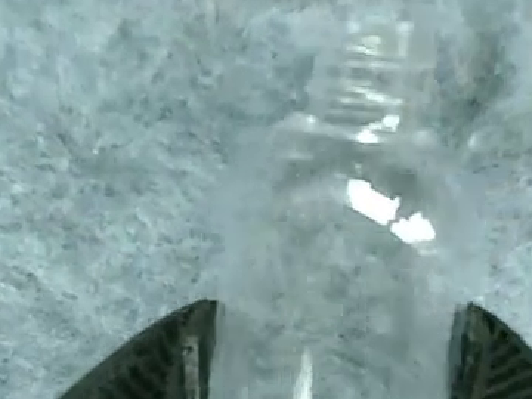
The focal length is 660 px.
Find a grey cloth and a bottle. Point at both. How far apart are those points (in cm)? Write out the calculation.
Grey cloth: at (27, 110), depth ≈ 12.1 cm
Bottle: at (349, 256), depth ≈ 12.4 cm
Offset across the image ≈ 6.5 cm
Depth offset = 12.4 − 12.1 = 0.3 cm
Straight-line distance = √(offset across the image² + depth offset²) = √(6.5² + 0.3²) = 6.5 cm
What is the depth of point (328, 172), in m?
0.12
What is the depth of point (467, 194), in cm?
12.8
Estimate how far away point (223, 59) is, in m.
0.12
